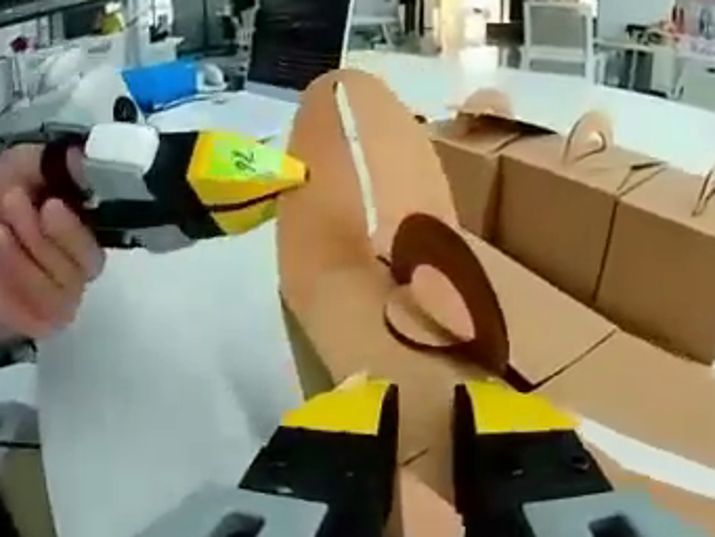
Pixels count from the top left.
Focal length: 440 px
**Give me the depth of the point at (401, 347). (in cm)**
about 14.8 cm

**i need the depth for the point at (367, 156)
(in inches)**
about 7.2 in

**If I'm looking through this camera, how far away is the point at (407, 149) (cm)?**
about 18.6 cm

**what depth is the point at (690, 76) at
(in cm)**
about 211.0 cm

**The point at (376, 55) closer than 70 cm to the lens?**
no

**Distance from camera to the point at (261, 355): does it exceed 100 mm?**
yes

